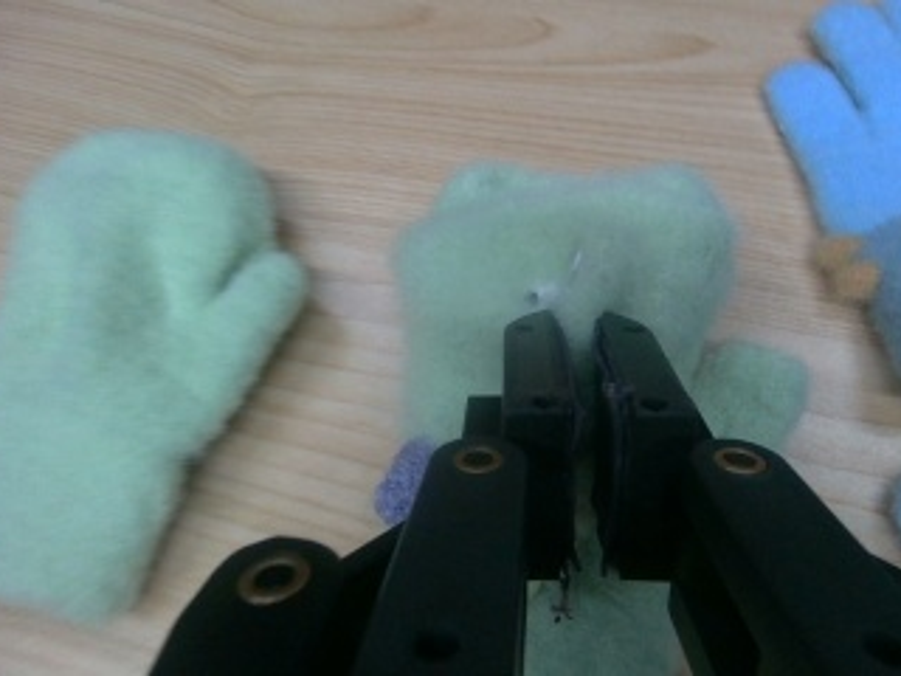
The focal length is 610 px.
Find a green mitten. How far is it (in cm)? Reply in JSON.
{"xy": [153, 294], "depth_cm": 14.3}
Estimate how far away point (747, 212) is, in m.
0.163
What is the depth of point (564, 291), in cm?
9.5
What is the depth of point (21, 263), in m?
0.151
